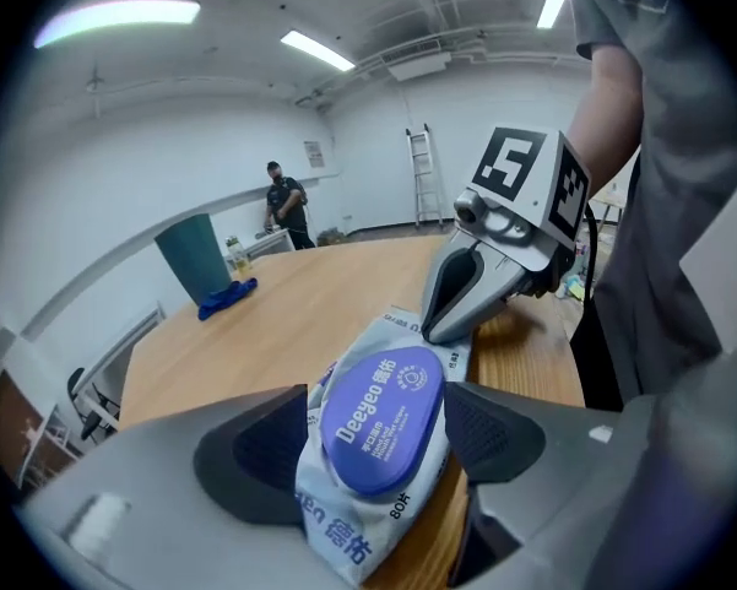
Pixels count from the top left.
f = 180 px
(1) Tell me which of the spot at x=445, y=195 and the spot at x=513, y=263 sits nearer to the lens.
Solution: The spot at x=513, y=263.
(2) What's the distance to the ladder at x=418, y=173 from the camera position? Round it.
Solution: 10 feet.
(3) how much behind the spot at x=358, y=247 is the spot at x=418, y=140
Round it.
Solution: 7 feet.
